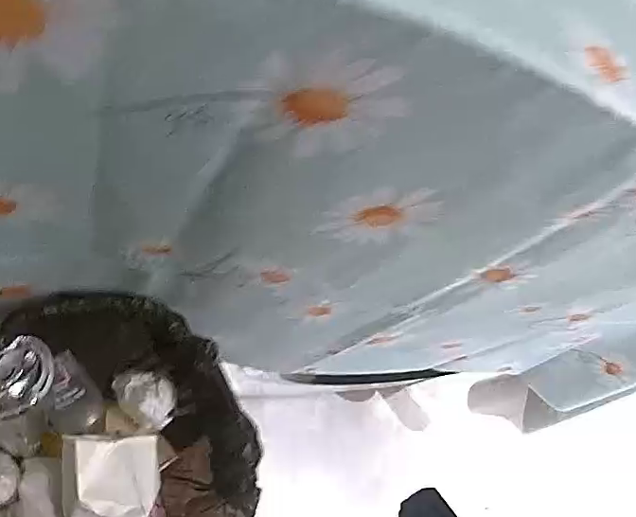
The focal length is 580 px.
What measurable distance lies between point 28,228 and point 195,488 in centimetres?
27.6

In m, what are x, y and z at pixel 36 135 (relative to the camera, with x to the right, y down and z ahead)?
(-0.099, -0.047, 0.191)

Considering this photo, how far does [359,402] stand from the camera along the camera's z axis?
1.13 metres

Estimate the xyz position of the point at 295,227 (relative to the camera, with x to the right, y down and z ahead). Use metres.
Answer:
(-0.011, -0.015, 0.294)

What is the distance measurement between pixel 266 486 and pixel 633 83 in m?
0.92

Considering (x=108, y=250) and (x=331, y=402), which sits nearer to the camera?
(x=108, y=250)

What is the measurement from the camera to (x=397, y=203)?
273 mm

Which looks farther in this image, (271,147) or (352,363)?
(352,363)

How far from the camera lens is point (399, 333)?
0.49m

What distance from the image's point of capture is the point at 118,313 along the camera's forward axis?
414mm

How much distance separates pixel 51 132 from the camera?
19.1cm

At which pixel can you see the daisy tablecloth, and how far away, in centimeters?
(260,14), 15.1 centimeters

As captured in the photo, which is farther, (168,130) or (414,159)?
(414,159)

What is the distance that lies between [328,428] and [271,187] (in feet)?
2.94

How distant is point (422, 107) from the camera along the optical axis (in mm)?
201

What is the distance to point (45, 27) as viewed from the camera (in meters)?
0.14

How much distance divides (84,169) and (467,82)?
0.493ft

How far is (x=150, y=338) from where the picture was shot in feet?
1.45
